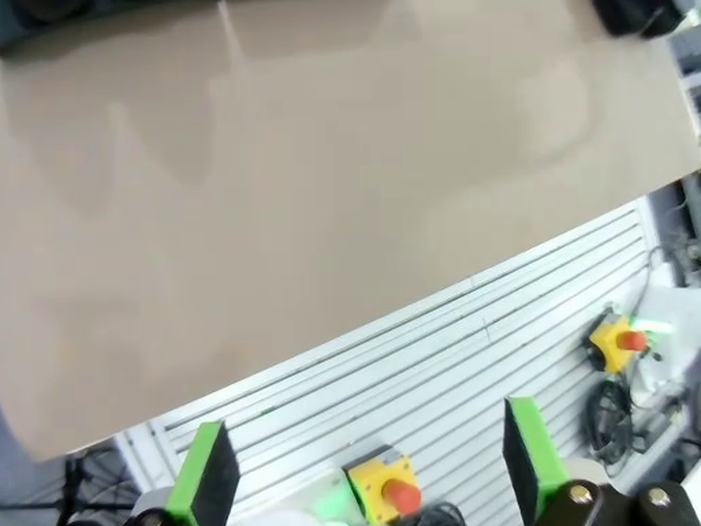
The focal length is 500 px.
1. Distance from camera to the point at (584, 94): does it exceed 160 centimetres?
No.
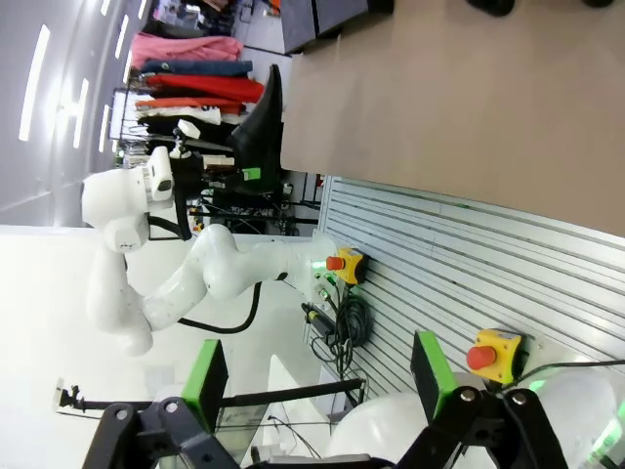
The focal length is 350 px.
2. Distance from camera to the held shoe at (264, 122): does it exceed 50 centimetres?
Yes.
